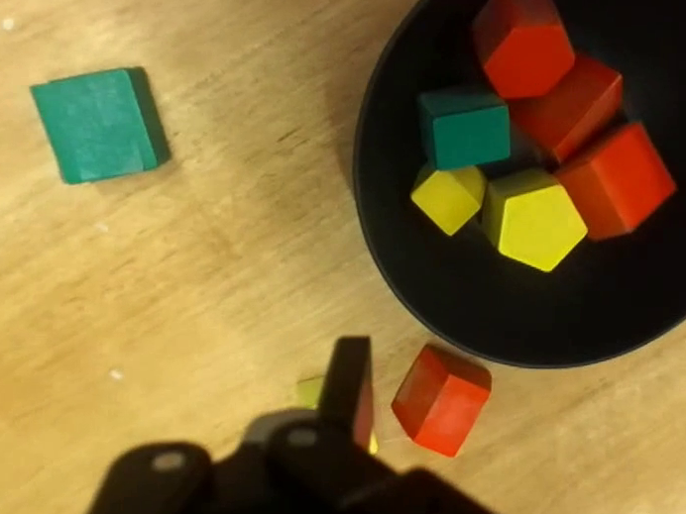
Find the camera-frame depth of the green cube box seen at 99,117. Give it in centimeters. 28.5 cm
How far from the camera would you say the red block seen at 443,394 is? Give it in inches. 13.6 in
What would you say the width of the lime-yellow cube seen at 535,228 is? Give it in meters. 0.037 m
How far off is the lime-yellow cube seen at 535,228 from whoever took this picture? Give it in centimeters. 31.3 cm
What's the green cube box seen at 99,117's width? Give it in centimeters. 4.1 cm
